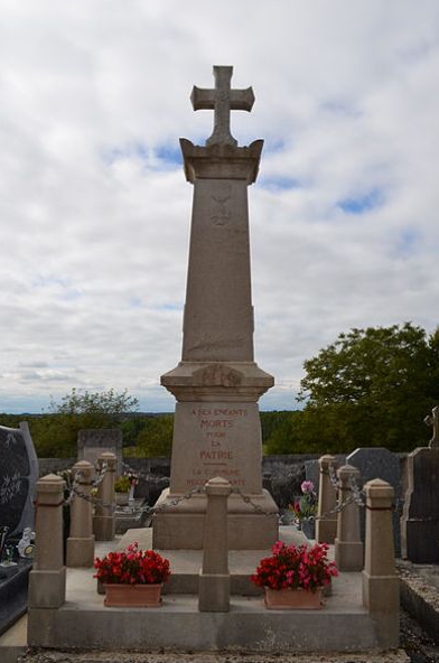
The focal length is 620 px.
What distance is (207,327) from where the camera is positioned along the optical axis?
837 cm

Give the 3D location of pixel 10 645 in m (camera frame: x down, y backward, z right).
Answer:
(2.96, -5.84, -1.97)

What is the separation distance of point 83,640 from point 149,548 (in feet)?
6.36

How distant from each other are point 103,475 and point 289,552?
3.19 metres

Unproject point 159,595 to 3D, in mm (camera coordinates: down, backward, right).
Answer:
(2559, -6009, -581)

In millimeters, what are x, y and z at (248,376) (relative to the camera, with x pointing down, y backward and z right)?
(583, -7962, 368)

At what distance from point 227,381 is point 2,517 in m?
3.84

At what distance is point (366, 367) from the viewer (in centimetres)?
2925

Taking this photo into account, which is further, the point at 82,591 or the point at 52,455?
the point at 52,455

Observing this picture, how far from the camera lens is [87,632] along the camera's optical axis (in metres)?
5.76

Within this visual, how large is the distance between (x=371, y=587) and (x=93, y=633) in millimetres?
2625

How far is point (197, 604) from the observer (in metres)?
6.05

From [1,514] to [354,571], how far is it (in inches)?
192

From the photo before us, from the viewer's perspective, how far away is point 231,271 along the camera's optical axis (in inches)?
334

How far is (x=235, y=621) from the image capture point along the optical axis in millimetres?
5779

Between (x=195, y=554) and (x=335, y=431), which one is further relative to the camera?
(x=335, y=431)

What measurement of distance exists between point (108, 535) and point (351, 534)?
11.9 feet

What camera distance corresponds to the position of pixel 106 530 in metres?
9.07

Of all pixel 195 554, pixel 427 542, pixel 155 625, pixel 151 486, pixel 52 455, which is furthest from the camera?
pixel 52 455

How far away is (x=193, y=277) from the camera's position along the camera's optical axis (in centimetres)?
850

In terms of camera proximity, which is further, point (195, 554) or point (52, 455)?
point (52, 455)

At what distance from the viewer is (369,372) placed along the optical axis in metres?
29.2

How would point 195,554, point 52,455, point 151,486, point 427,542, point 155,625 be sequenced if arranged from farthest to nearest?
point 52,455, point 151,486, point 427,542, point 195,554, point 155,625
